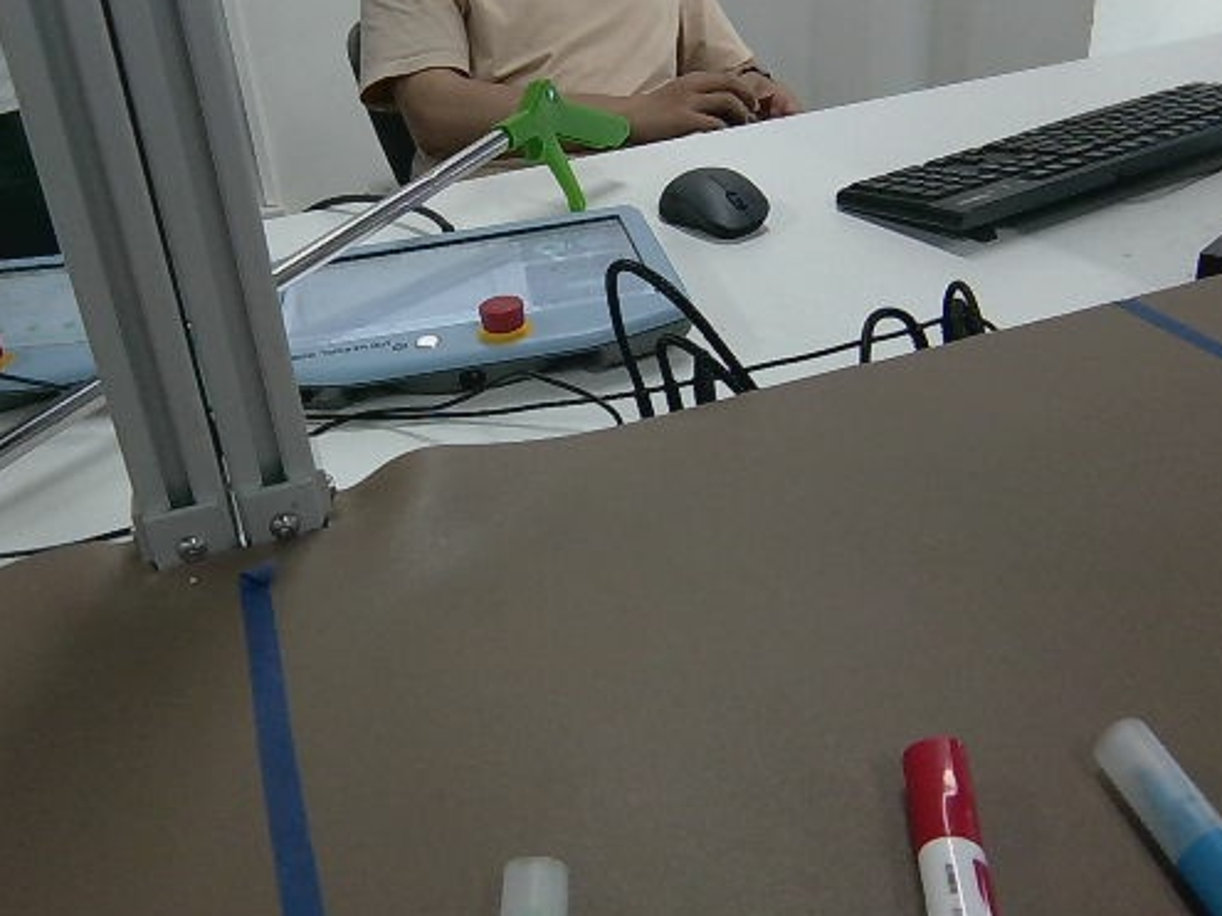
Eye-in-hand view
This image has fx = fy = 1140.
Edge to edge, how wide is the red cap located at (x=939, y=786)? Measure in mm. Somewhere near 16mm.
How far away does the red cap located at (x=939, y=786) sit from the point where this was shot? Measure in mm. Looks like 279mm.
